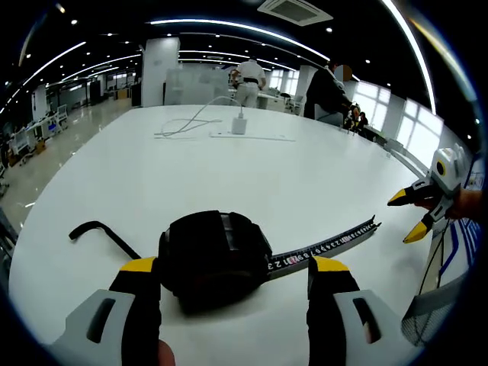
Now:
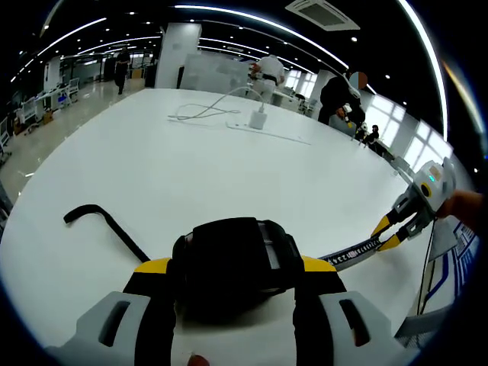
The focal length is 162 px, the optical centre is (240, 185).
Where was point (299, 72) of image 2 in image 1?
[281, 71]
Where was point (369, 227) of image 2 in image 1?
[361, 212]
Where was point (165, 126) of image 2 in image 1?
[152, 143]
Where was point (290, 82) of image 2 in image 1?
[273, 83]
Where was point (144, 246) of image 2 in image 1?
[140, 252]
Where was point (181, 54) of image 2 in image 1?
[163, 69]
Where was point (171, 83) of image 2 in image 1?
[157, 99]
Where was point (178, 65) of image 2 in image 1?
[161, 80]
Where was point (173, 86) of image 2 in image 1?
[159, 102]
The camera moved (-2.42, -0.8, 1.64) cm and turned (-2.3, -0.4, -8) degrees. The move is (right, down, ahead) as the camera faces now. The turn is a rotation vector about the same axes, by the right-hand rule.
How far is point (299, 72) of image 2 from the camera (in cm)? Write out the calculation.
Match in image 1: (281, 71)
Lens distortion: too large to triangulate
Depth by eye ≈ 489.9 cm
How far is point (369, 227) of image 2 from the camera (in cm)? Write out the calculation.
Match in image 1: (361, 212)
Lens distortion: too large to triangulate
Depth by eye ≈ 24.9 cm
